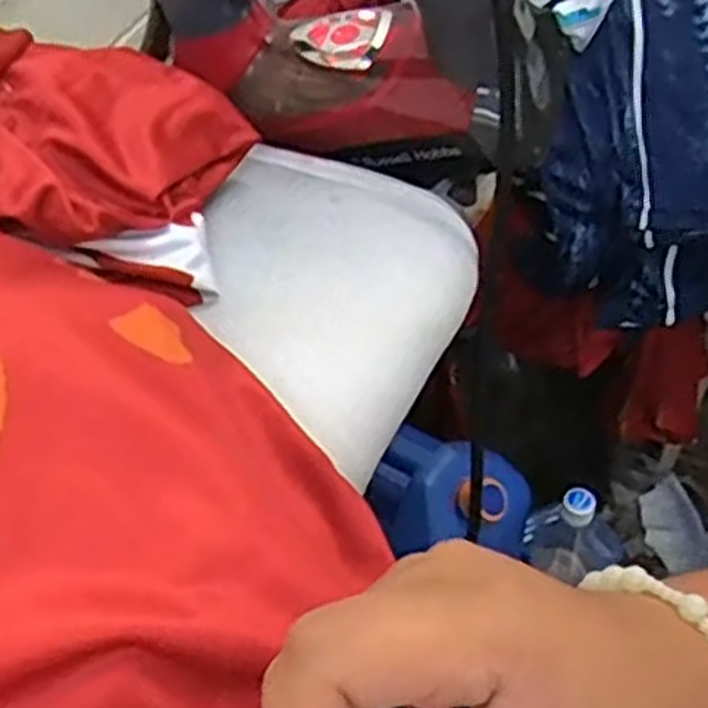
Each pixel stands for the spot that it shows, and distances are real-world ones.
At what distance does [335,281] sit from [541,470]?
0.71 metres

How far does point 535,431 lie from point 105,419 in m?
0.84

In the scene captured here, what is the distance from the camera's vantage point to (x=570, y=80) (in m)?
0.76

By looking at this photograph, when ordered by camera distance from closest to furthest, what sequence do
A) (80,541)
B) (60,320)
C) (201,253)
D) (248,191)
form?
(80,541) → (60,320) → (201,253) → (248,191)

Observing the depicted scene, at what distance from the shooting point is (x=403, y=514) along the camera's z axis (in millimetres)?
834

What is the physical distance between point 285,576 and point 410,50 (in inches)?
13.59

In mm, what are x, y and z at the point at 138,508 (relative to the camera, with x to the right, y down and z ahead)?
(-70, 51, 303)

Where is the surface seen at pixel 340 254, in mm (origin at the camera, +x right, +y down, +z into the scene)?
(-8, -51, 500)

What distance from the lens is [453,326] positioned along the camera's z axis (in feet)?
1.64

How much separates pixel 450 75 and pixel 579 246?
0.988ft

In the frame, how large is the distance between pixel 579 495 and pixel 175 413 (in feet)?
2.14

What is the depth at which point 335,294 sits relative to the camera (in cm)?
48.4

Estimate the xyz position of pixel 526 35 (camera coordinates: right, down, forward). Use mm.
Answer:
(97, -178, 542)

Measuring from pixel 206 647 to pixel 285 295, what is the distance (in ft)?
0.72

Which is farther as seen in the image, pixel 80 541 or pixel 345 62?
pixel 345 62

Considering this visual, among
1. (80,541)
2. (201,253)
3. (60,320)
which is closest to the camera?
(80,541)

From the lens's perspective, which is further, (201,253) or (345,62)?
(345,62)

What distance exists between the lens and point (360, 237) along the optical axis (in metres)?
0.51

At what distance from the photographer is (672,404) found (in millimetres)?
1025

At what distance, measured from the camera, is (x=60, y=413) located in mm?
303

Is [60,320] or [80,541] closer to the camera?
[80,541]

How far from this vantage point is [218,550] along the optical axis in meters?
0.31

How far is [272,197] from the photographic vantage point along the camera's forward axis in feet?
1.72
